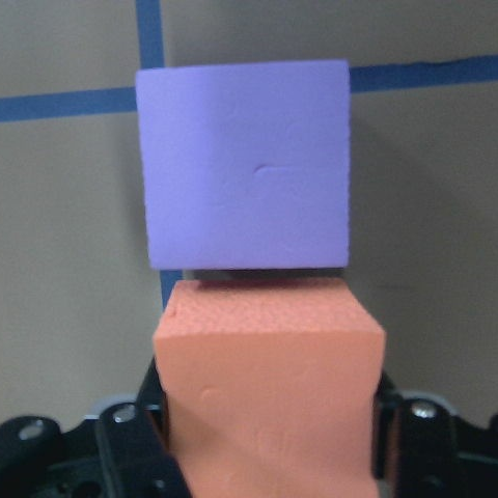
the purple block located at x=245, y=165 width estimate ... 0.059 m
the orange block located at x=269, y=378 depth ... 0.126 m
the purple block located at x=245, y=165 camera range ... 0.139 m
